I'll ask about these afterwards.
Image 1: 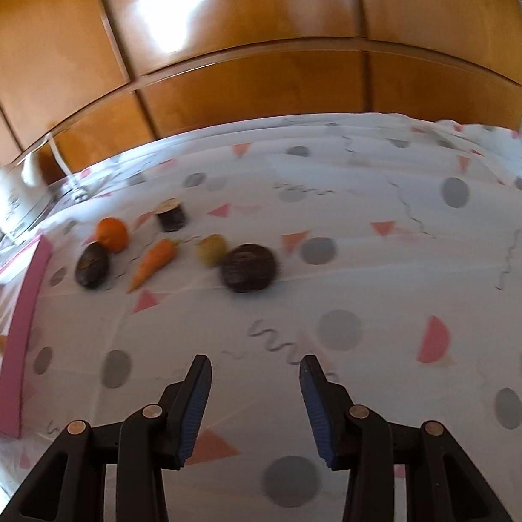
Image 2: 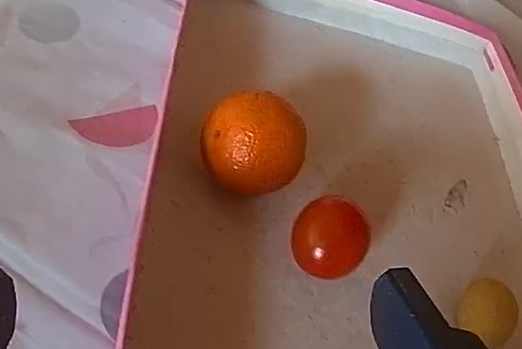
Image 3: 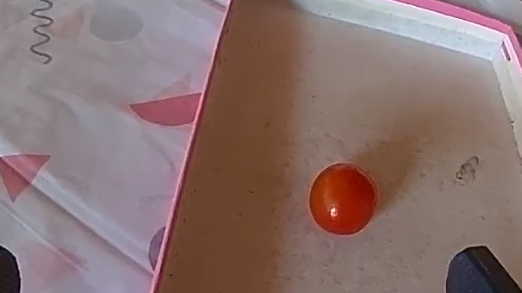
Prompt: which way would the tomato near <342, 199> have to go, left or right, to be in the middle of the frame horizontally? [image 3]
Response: left

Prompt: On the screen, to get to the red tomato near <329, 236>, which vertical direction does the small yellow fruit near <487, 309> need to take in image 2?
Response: up

